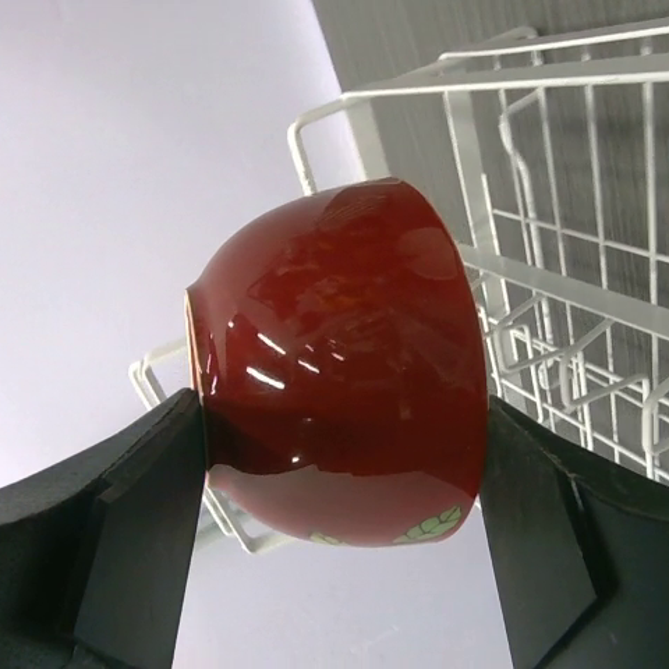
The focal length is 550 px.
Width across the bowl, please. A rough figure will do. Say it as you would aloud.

three inches

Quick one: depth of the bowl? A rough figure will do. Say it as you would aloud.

five inches

